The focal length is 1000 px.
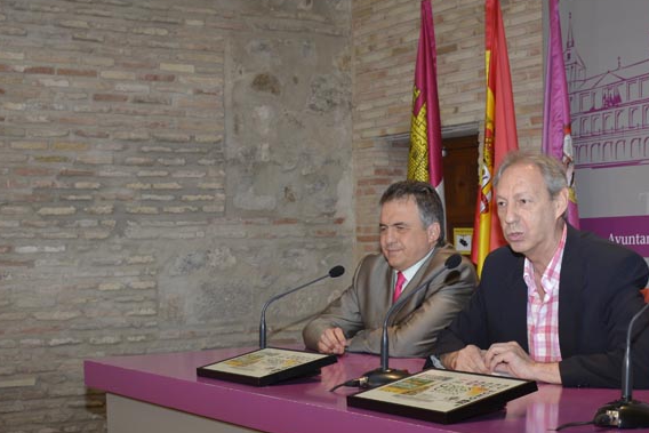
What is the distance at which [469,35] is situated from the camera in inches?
214

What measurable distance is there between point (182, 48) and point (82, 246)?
124cm

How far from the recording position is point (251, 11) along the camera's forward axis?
5936 mm

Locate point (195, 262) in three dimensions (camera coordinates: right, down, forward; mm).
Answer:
(-721, 259, 5644)

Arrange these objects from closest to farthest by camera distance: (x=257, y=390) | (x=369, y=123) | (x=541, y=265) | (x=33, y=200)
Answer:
(x=257, y=390) < (x=541, y=265) < (x=33, y=200) < (x=369, y=123)

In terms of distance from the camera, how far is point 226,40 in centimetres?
584

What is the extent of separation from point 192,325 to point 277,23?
1837 millimetres

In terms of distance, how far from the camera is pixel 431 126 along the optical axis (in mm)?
5388

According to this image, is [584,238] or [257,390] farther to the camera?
[584,238]

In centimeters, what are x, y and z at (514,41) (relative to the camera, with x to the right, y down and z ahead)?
(95, -87, 511)

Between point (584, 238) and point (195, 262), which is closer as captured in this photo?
point (584, 238)

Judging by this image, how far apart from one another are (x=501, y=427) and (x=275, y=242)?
418cm

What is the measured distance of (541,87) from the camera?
4.97 m

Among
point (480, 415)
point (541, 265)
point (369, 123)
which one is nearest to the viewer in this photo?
point (480, 415)

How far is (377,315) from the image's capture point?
3.88m

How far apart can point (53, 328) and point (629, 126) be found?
119 inches

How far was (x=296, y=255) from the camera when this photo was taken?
5989mm

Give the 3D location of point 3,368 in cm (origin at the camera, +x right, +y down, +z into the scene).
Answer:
(-163, 77, 509)

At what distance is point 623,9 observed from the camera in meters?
4.50

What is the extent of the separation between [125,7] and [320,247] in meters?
1.76

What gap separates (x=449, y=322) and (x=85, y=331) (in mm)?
2412

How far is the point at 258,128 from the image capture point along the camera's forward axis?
5.92 m

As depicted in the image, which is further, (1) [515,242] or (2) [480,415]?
(1) [515,242]
